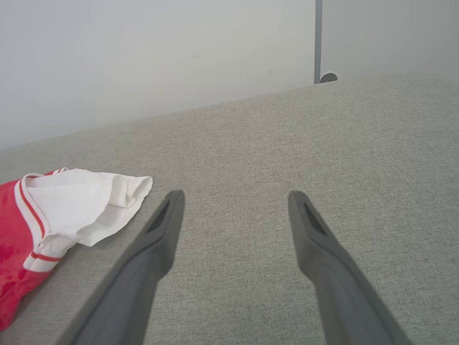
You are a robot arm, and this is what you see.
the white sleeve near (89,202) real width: 4 in
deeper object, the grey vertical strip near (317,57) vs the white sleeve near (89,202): the grey vertical strip
